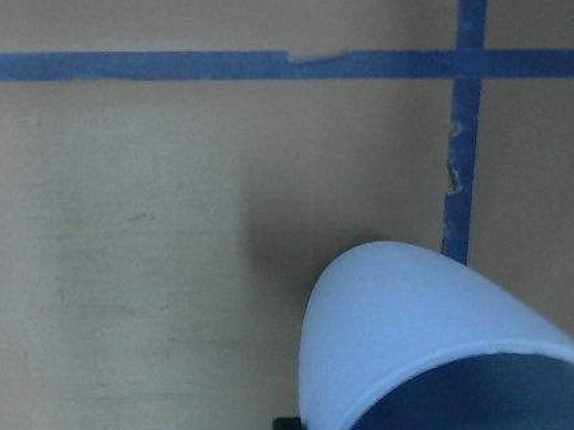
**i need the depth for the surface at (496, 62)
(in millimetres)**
226 mm.

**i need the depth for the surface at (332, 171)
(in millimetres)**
232 mm.

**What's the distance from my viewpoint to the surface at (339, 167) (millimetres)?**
232 mm.

